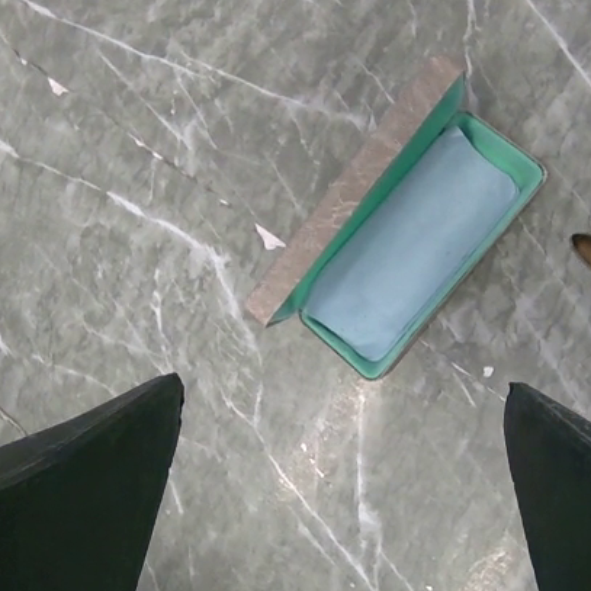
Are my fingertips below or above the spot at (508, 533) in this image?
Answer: Above.
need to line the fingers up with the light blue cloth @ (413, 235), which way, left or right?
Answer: Right.
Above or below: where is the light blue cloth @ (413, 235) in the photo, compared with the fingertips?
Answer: Above.
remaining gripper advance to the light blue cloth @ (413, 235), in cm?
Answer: 17.8 centimetres.
